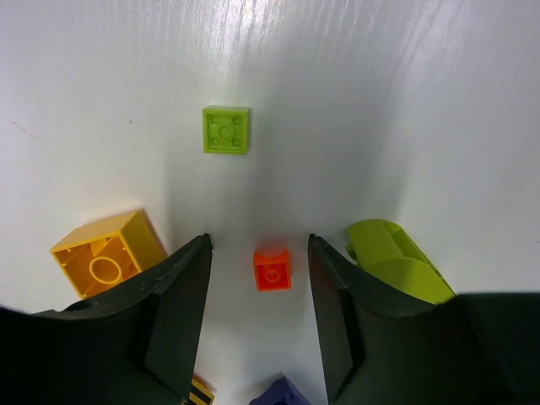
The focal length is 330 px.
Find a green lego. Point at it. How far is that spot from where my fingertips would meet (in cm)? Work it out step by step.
Where the fingertips would meet: at (258, 244), depth ≈ 14.9 cm
Green lego: at (225, 124), depth ≈ 11.8 cm
Ahead = object depth − fingertip depth = 11.8 − 14.9 = -3.1 cm
Right of the fingertips ≈ -1.0 cm
Down from the fingertips ≈ -4.6 cm
Straight-line distance = √(ahead² + right² + down²) = √((-3.1)² + (-1.0)² + (-4.6)²) = 5.6 cm
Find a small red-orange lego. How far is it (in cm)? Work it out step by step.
Location: (272, 270)
Edge pixels: (254, 272), (288, 268)
Size in the image = √((288 − 254)² + (272 − 268)²) = 34 px
Actual size ≈ 1.5 cm
Distance from the camera = focal length × actual size / size in the image = 330 × 1.5 / 34 = 14.6 cm
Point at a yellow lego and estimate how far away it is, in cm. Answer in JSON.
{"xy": [107, 251], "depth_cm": 13.0}
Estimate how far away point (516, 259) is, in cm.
15.1
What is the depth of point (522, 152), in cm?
13.1
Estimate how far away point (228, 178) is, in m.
0.14
